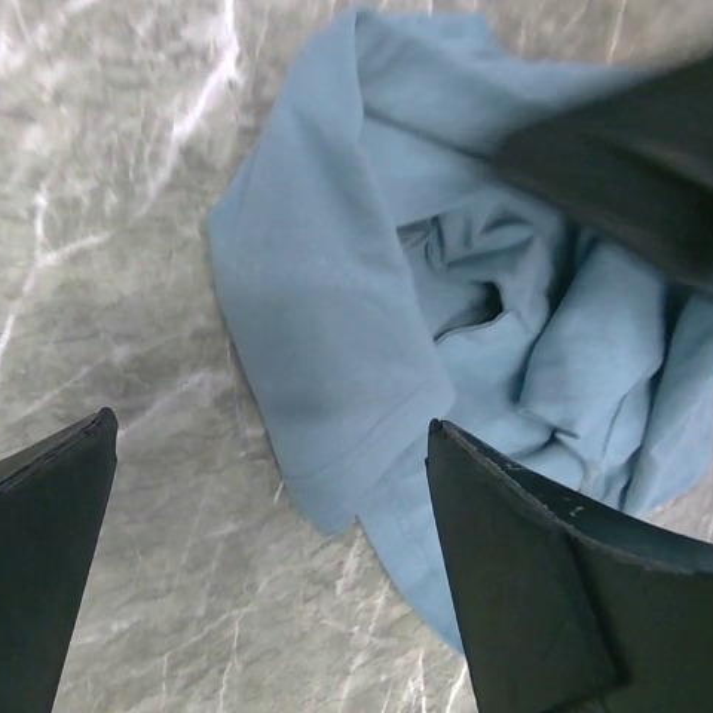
Tell me whether the jaws would still fall short of the cloth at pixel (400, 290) once pushed 5 inches along their axis.
=> No
